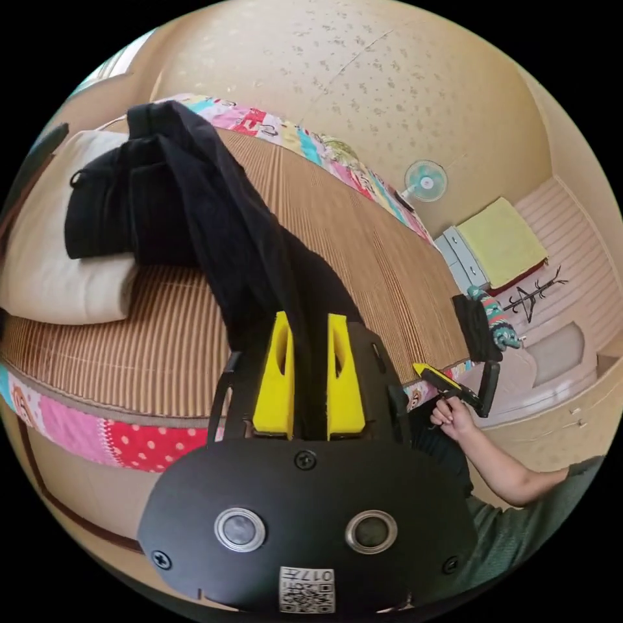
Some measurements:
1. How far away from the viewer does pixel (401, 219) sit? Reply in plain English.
The estimated depth of pixel (401, 219) from the camera is 0.991 metres.
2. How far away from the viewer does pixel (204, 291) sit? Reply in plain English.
The estimated depth of pixel (204, 291) from the camera is 0.205 metres.
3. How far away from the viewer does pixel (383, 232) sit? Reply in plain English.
The estimated depth of pixel (383, 232) from the camera is 0.679 metres.
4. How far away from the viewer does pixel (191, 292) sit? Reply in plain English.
The estimated depth of pixel (191, 292) from the camera is 0.194 metres.
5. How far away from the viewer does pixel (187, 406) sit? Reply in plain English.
The estimated depth of pixel (187, 406) from the camera is 0.147 metres.
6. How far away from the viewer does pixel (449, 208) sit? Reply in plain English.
The estimated depth of pixel (449, 208) from the camera is 1.644 metres.
